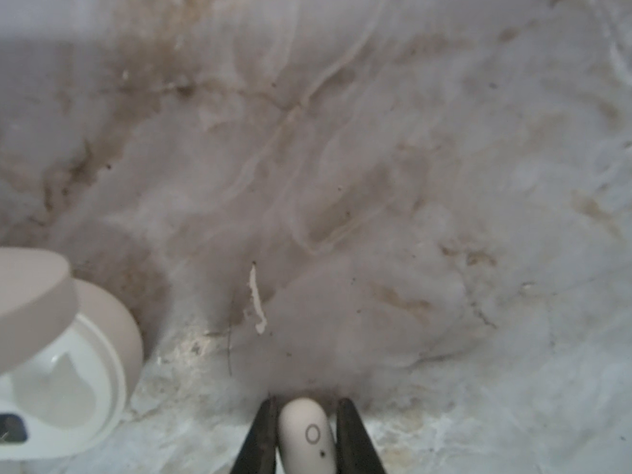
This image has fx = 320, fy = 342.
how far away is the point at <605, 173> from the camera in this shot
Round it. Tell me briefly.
Estimated at 8 centimeters.
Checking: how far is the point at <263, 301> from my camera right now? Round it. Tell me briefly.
Roughly 9 centimeters from the viewpoint.
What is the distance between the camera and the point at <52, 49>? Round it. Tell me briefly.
It's 7 centimeters away.
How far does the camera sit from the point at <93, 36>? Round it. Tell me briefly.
I'd estimate 7 centimeters.
